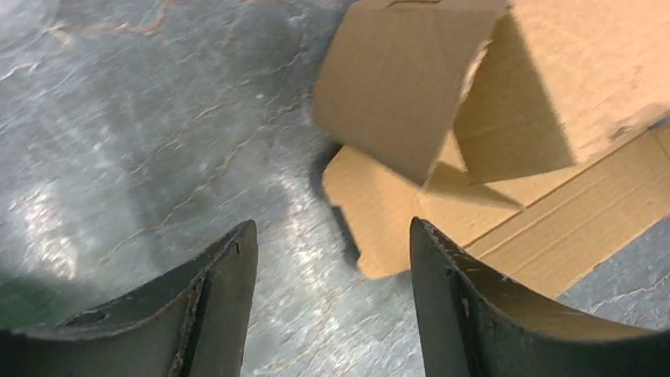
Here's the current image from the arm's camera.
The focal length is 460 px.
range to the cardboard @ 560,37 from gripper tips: 0.088 m
